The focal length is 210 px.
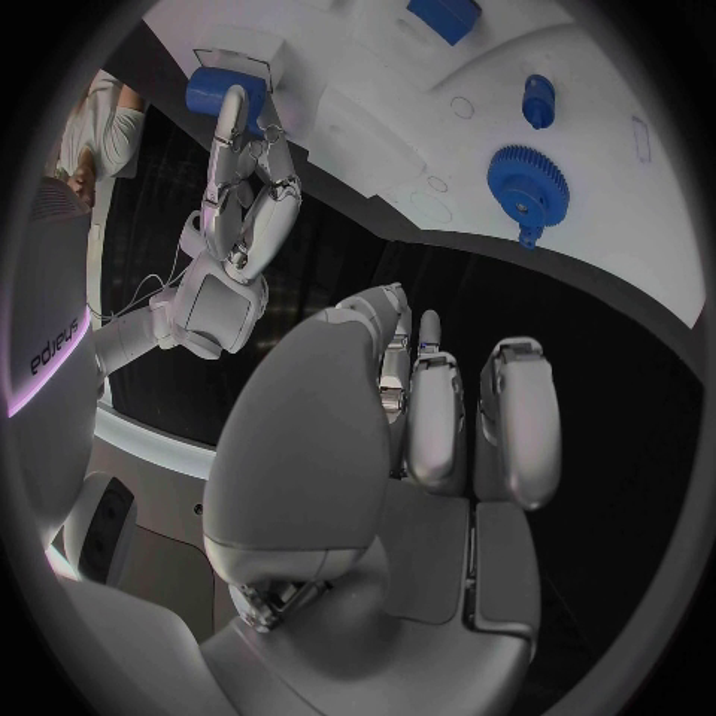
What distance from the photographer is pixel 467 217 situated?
0.648 ft

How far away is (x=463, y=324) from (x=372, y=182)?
0.39 m

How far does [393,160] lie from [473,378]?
1.399 feet

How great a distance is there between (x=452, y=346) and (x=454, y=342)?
11 mm

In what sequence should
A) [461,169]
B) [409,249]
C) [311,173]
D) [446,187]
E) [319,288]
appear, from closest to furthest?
[461,169] → [446,187] → [311,173] → [409,249] → [319,288]

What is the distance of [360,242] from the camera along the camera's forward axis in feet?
3.27

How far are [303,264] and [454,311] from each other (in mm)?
767

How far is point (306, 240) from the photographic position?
922 millimetres

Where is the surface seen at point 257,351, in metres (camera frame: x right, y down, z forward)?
(-0.597, -0.042, 1.080)

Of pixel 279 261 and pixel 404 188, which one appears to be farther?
pixel 279 261

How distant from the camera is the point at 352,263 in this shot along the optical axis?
3.404ft

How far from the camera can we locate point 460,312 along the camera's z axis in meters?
0.50

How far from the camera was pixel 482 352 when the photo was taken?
432mm

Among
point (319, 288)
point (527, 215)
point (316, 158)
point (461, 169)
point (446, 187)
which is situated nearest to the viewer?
point (527, 215)

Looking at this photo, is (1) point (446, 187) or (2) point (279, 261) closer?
(1) point (446, 187)

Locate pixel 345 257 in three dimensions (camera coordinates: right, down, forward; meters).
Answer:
(-0.083, -0.434, 1.015)

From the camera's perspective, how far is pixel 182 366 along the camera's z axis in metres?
0.94

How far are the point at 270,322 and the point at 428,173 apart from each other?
104.4 centimetres

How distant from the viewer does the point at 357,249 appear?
1011 millimetres

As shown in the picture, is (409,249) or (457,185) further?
(409,249)

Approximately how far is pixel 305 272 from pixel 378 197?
0.76m

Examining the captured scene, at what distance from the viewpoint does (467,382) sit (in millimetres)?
468

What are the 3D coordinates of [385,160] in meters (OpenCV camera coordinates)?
(0.024, -0.158, 0.162)
